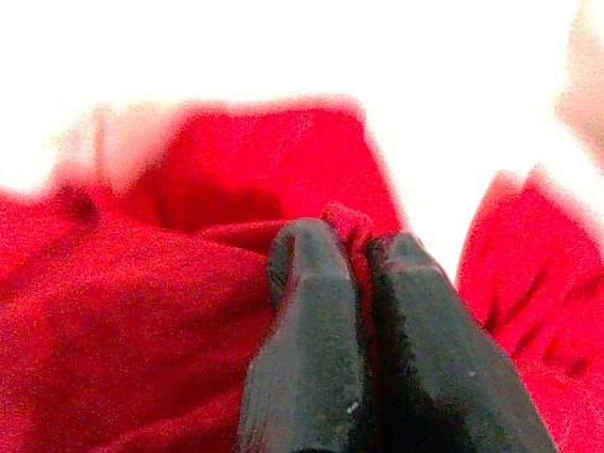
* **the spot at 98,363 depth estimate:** 0.103 m
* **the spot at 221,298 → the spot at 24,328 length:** 0.046 m
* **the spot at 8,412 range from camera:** 0.099 m
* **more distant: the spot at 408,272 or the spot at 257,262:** the spot at 257,262
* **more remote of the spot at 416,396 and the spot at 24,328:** the spot at 24,328
